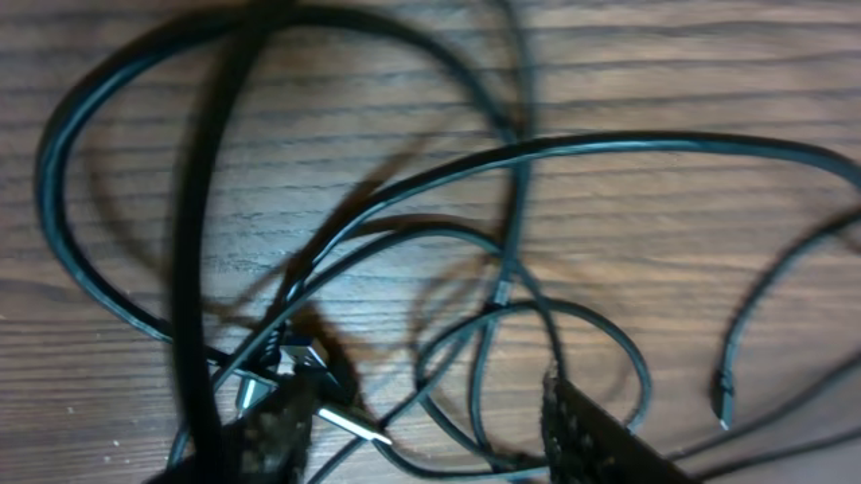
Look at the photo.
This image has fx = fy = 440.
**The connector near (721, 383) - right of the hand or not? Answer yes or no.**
yes

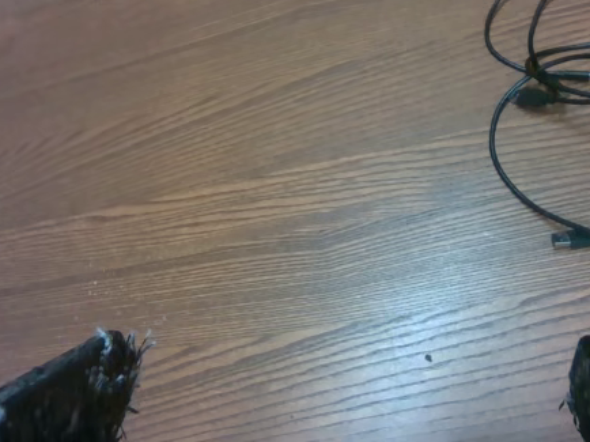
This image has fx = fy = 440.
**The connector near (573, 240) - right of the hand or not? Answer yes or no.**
yes

